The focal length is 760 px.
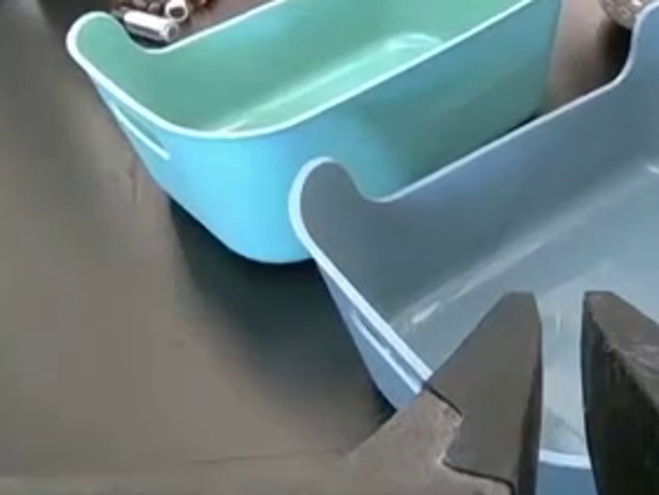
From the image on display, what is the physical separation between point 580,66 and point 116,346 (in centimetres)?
27.5

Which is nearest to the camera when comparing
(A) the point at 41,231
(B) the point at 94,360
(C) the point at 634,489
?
(C) the point at 634,489

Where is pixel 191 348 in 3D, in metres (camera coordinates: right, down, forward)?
(-0.050, 0.038, 0.310)

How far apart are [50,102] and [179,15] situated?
0.335 feet

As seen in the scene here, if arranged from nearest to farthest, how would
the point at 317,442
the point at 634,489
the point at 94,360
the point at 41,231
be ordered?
the point at 634,489
the point at 317,442
the point at 94,360
the point at 41,231

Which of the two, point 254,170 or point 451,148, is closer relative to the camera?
point 254,170

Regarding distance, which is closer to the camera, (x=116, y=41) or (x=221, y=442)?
(x=221, y=442)

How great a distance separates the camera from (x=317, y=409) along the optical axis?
0.277 m

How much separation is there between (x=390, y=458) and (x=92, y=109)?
1.392 ft

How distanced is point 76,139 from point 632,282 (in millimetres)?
300

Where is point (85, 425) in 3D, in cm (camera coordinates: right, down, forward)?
(-8.3, 6.2, 29.3)

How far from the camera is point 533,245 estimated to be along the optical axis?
30.4 cm

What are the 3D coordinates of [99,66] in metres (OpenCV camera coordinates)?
(-0.094, -0.076, 0.339)

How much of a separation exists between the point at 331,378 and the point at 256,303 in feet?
0.172

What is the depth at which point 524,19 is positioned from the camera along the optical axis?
0.307m

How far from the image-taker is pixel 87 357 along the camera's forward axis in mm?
317

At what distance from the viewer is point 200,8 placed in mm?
531

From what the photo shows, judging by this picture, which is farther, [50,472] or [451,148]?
[451,148]

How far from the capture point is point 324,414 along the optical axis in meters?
0.275

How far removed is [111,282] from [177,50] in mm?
114

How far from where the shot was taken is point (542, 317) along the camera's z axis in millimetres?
278

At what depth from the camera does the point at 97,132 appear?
0.437 metres

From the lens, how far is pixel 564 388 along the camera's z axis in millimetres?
255
